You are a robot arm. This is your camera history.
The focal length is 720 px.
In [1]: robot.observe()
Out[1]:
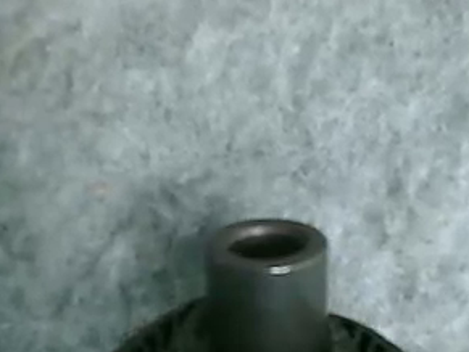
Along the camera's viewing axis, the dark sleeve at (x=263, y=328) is 10.9 centimeters out.
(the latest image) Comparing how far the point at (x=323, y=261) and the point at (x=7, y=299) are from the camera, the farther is the point at (x=7, y=299).
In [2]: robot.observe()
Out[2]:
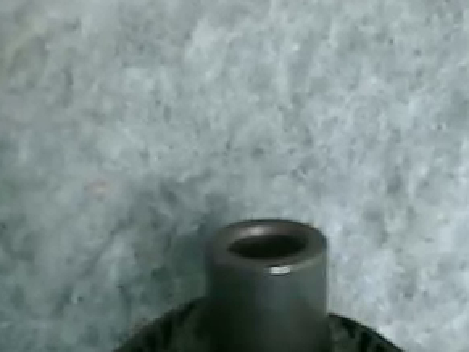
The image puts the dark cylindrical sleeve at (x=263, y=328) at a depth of 10.9 centimeters.
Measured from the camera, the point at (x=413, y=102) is 14.2 centimeters away.
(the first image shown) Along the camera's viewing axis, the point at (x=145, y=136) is 15.0 centimeters out.
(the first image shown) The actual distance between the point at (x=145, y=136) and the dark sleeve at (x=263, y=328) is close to 5.6 centimeters.
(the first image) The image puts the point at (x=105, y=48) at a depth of 15.5 centimeters.
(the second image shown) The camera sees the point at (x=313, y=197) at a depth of 14.2 centimeters.
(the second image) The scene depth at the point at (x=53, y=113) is 15.4 centimeters.
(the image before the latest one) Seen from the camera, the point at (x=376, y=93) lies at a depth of 14.4 centimeters.
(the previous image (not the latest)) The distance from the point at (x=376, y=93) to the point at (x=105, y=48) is 5.7 centimeters.
